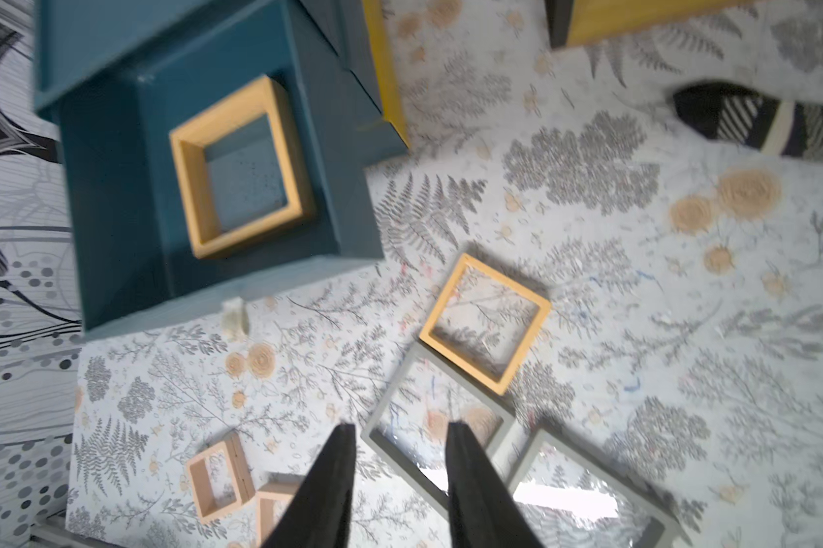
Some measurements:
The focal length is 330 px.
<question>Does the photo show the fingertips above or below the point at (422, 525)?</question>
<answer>In the photo, the fingertips are above the point at (422, 525).</answer>
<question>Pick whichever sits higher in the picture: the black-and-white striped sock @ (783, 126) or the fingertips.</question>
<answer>The black-and-white striped sock @ (783, 126) is higher in the picture.</answer>
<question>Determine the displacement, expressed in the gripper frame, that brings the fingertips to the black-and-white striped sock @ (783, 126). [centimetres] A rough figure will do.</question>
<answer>27 cm right, 6 cm up and 19 cm forward in the hand's frame.</answer>
